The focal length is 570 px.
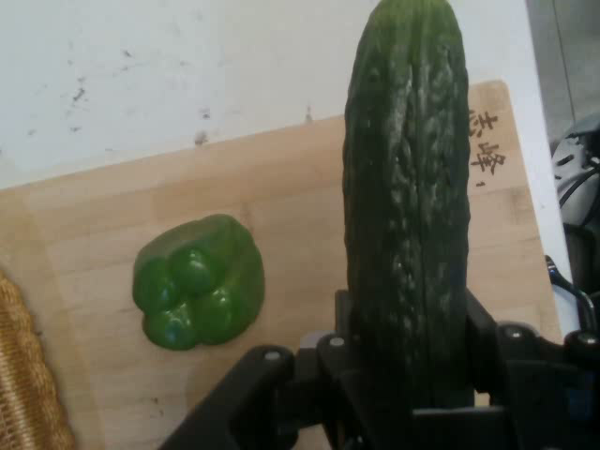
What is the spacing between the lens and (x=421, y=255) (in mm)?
135
